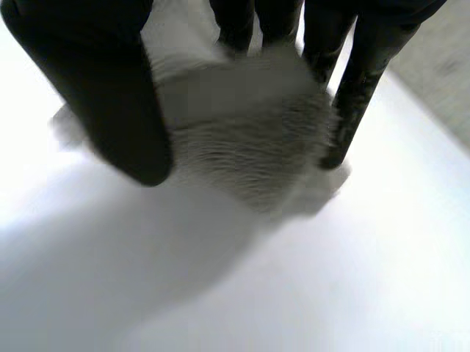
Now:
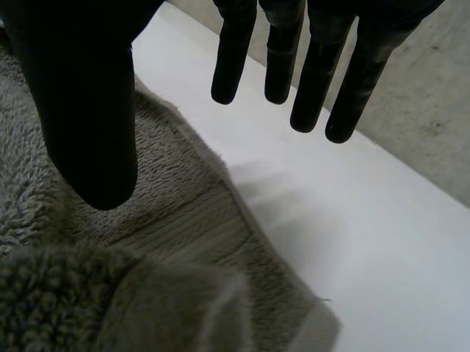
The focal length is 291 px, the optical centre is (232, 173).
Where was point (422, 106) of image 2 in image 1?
[444, 44]
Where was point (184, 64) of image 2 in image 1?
out of view
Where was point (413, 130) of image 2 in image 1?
[428, 67]
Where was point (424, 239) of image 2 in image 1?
[414, 153]
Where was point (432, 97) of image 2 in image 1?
[455, 36]
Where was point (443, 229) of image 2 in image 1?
[431, 150]
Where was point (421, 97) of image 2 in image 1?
[446, 35]
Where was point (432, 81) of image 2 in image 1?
[461, 19]
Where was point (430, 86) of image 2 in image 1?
[457, 24]
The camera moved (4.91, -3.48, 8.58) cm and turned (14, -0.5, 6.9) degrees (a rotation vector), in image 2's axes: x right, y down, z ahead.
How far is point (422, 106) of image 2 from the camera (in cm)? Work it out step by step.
Match in image 1: (444, 44)
Lens distortion: small
Without the rotation = (444, 44) rotated by (-14, 0.5, -6.9) degrees = (419, 99)
Disparity in y = 99 - 106 = -7 px, too small to triangulate
Depth by eye ≈ 46.5 cm
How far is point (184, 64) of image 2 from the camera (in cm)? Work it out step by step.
Match in image 1: out of view, so can't triangulate
Depth by eye ≈ 42.3 cm
